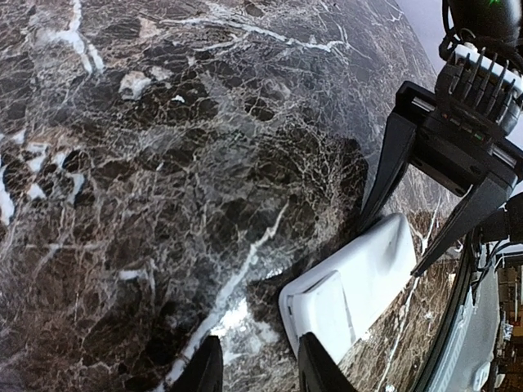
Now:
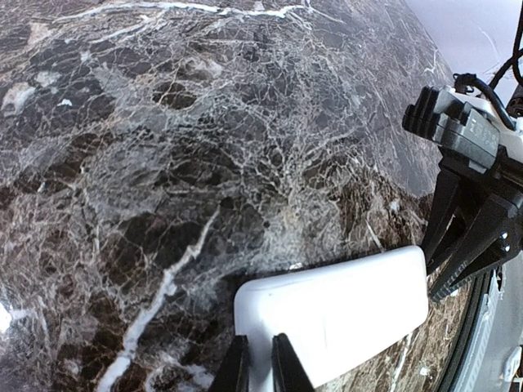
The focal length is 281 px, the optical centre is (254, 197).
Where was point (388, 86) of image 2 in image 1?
hidden
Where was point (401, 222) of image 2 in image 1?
hidden
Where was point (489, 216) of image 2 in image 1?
moved
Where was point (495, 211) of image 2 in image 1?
moved
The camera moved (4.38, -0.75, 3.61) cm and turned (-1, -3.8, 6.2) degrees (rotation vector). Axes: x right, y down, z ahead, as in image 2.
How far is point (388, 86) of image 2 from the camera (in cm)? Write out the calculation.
In image 1: hidden, so can't triangulate
Depth: about 22.3 cm
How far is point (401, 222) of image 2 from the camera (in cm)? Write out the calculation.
In image 1: hidden, so can't triangulate
Depth: about 18.5 cm
